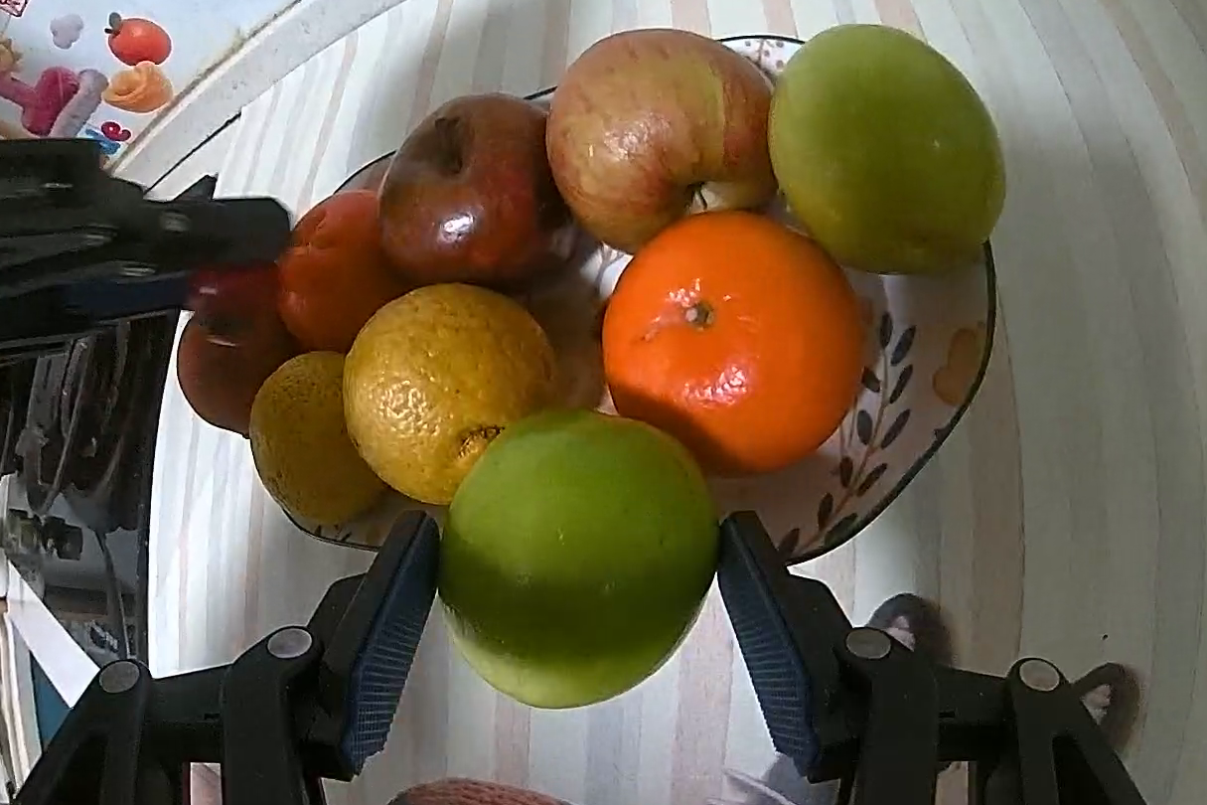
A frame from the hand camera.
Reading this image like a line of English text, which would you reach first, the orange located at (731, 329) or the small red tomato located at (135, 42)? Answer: the small red tomato
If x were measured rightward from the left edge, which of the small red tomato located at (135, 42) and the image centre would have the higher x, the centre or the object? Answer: the centre
